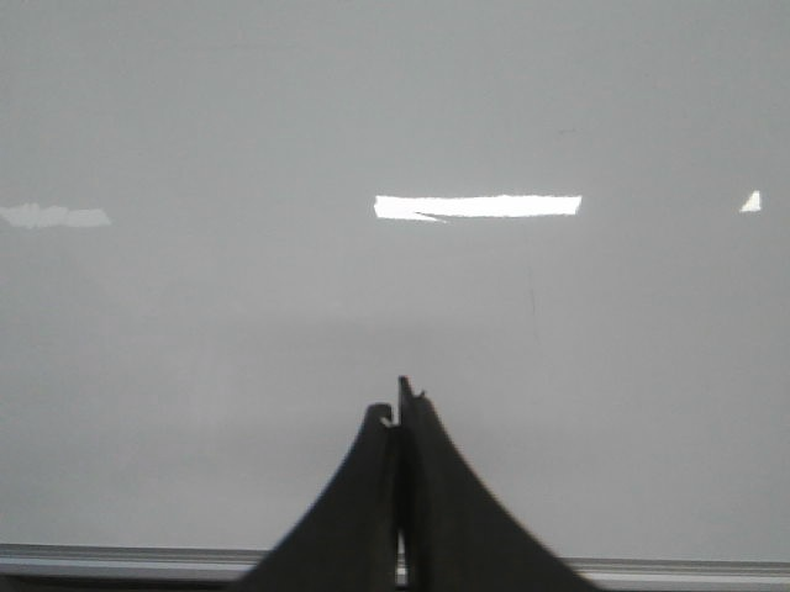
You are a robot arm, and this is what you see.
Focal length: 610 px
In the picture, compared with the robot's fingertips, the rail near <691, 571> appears lower.
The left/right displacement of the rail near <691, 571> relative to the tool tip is 0.165 metres right.
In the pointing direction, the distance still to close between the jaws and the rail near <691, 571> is 0.170 metres.
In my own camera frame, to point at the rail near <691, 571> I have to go down.
